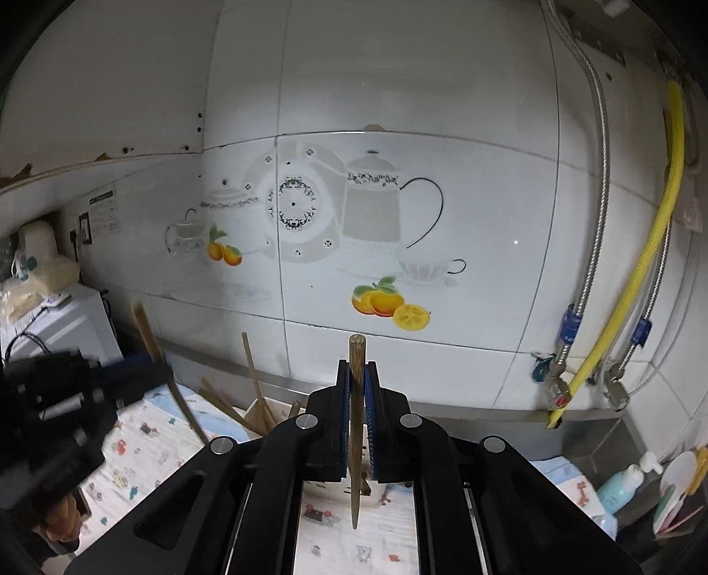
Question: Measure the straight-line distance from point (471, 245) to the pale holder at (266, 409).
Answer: about 13.2 inches

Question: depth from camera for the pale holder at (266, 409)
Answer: about 13.5 inches

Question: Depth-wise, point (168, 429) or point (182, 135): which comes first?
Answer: point (182, 135)

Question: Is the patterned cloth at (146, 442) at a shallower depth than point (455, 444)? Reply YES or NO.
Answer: NO

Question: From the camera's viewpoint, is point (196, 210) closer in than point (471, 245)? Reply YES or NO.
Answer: NO

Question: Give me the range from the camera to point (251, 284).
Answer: about 14.6 inches

